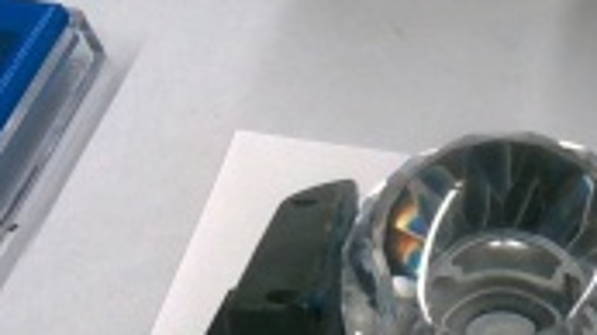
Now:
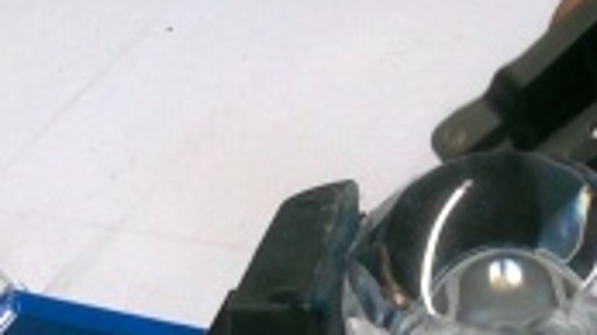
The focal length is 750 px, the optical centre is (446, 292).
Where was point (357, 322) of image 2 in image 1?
moved
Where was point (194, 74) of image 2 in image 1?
out of view
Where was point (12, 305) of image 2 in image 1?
out of view
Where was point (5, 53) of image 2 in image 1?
out of view
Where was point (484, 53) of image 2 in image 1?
out of view
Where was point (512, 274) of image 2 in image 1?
moved
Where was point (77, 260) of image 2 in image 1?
out of view
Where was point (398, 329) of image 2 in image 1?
moved
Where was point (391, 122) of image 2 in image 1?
out of view
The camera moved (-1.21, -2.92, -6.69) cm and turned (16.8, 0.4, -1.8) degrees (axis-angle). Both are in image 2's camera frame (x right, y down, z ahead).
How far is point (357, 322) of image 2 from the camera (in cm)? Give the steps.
In image 1: it moved, so can't triangulate
Estimated depth ≈ 8.5 cm
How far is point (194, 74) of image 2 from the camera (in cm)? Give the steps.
In image 1: out of view, so can't triangulate
Estimated depth ≈ 37.8 cm
